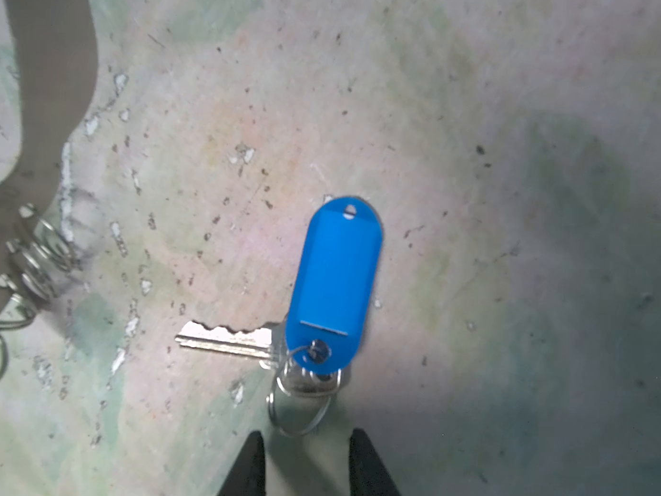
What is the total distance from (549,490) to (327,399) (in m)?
0.069

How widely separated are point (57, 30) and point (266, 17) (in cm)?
6.8

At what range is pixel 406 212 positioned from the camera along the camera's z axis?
0.323 feet

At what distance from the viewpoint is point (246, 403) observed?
0.320 ft

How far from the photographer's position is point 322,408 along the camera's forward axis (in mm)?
97

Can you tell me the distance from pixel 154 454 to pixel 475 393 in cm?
10.2

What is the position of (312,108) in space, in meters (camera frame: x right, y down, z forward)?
(-0.006, -0.039, 0.099)

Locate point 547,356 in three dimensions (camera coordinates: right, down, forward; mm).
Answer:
(62, 30, 98)

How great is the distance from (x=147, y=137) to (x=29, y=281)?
5.9 cm

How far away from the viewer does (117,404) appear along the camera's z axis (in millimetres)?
98

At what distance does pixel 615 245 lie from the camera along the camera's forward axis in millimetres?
98

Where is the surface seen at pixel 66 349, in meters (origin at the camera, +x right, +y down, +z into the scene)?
(-0.088, 0.032, 0.098)

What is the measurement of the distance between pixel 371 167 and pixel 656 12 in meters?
0.085

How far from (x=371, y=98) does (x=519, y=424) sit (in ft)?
0.326

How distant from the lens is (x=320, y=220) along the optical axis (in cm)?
9.3

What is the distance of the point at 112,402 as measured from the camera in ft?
0.321

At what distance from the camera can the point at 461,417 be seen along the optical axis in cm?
9.8

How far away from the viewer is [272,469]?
97 mm
